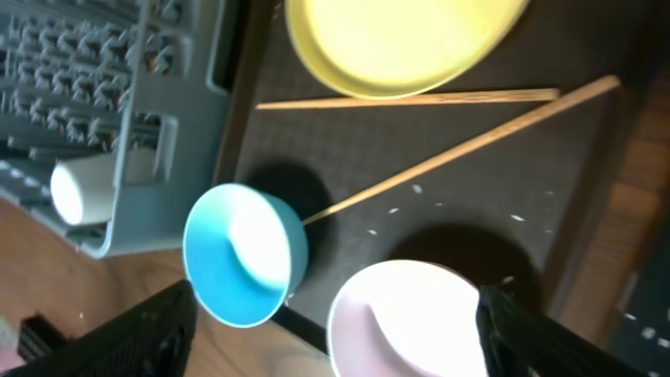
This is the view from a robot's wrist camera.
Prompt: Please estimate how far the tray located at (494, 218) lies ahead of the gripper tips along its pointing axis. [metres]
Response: 0.132 m.

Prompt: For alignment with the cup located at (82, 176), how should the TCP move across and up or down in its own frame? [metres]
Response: Left by 0.221 m, down by 0.043 m.

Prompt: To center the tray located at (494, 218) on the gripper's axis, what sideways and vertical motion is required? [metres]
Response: Right by 0.111 m, down by 0.045 m.

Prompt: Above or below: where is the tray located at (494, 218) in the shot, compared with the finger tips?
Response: Above.

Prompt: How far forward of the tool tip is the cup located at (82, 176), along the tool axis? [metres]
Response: 0.199 m.

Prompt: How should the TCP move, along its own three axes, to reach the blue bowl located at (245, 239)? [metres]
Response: Left by 0.086 m, down by 0.114 m, forward by 0.210 m.

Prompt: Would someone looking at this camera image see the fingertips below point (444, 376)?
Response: No.

